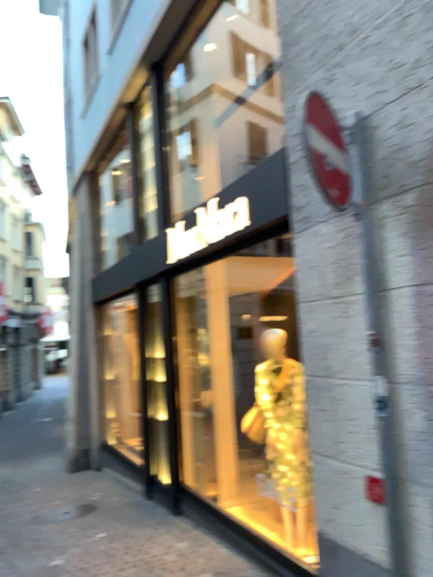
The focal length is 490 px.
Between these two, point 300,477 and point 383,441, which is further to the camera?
point 300,477

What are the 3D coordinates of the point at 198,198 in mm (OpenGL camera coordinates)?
(-168, 826, -4777)

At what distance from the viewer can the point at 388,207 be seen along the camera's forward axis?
2279 millimetres

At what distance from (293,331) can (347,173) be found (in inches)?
80.6

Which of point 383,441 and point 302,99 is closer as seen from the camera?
point 383,441

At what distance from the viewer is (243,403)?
15.6 feet

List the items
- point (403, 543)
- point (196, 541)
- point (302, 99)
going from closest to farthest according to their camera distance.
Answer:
point (403, 543) < point (302, 99) < point (196, 541)

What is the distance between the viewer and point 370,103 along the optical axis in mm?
2371

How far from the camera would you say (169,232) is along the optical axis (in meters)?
4.88

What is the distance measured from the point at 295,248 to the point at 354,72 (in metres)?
1.01

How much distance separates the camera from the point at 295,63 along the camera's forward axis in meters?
2.93

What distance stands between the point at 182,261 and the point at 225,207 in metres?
0.94

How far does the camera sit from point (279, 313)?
14.5 ft

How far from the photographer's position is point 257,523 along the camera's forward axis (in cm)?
416

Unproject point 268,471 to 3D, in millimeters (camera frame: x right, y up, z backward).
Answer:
(462, -1653, -4246)

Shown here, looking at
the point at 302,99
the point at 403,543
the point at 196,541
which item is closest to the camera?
the point at 403,543

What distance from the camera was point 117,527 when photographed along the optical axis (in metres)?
4.64

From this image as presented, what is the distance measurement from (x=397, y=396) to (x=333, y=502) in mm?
821

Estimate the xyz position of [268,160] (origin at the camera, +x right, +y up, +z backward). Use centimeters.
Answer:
(35, 80, -318)

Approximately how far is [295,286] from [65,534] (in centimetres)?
348

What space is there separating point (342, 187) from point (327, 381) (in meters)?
1.07

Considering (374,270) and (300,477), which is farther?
(300,477)

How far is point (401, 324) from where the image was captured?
221cm
